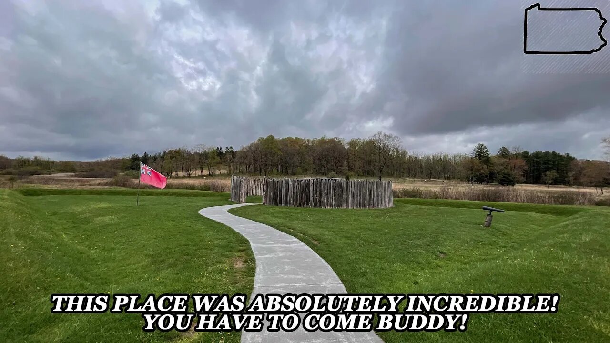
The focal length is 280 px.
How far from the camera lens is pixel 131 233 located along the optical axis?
32.4 feet

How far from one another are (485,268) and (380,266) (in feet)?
6.57

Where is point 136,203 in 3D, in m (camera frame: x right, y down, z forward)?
(-11.00, 2.10, 18.45)

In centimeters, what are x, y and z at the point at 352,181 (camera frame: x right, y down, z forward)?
(290, 62, 1711)

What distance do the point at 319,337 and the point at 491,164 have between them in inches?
2959

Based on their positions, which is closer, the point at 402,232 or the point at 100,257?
the point at 100,257

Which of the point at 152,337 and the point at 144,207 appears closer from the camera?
the point at 152,337

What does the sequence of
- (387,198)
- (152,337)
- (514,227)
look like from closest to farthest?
(152,337) → (514,227) → (387,198)

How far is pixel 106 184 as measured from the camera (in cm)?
3966

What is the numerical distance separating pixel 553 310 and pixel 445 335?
1.65 metres

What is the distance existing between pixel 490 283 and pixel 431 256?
2.83 metres

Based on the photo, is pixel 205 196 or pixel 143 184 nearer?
pixel 205 196

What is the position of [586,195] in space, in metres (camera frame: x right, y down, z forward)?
(27.16, 2.32, 27.22)

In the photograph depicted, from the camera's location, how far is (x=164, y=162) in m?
78.7

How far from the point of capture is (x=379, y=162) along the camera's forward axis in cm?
5812

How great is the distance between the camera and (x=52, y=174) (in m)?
69.4

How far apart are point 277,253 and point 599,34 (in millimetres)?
5937

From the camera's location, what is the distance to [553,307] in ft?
12.5

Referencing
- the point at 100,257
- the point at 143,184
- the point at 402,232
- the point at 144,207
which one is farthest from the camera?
the point at 143,184

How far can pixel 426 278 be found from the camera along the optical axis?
5.66 metres

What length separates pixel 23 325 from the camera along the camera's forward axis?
11.5 ft

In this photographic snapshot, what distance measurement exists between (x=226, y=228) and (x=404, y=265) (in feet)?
19.0

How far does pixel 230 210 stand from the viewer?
1496 cm
